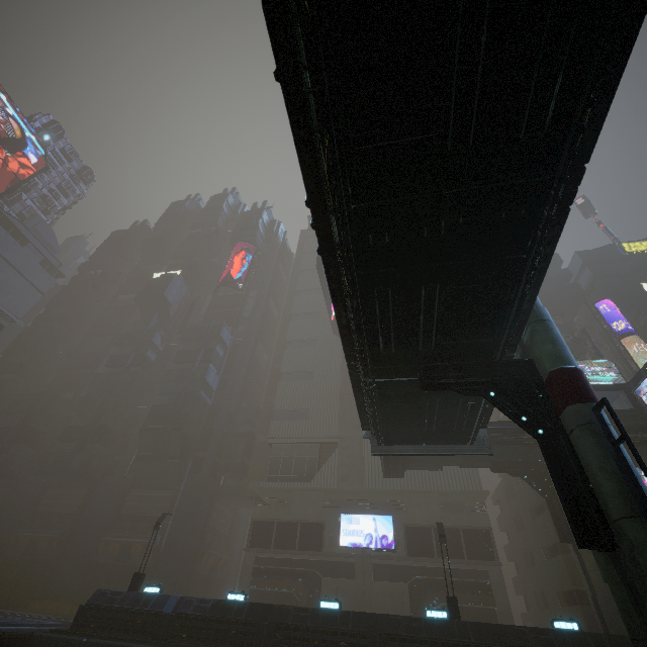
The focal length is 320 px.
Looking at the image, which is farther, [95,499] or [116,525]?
[95,499]

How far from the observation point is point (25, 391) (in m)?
55.1

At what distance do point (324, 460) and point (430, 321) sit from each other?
33.1 metres

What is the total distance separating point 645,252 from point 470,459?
43.0 metres

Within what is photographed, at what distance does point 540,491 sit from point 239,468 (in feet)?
109

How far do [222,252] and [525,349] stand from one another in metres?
71.7

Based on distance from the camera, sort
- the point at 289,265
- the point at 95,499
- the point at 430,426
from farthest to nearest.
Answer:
the point at 289,265, the point at 95,499, the point at 430,426

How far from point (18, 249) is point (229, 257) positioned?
3555 centimetres

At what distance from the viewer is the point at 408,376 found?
1145cm

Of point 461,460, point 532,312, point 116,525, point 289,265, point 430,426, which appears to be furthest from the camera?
point 289,265

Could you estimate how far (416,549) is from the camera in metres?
30.5

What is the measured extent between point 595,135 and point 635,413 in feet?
76.6

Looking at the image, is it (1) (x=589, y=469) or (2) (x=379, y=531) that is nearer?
(1) (x=589, y=469)

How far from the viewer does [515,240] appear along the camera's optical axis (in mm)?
7238

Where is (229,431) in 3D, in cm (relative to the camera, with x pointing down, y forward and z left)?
(1513, 4547, 1314)

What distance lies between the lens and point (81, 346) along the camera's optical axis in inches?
2368

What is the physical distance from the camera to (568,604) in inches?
1000

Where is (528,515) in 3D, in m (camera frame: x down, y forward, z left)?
(18.20, 30.73, -19.45)

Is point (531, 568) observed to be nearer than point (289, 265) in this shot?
Yes

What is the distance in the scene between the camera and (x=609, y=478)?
7117mm

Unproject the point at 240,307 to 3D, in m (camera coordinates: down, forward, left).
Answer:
(-2.82, 58.28, 15.03)

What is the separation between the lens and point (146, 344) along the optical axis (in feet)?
173

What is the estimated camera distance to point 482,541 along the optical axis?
29938mm
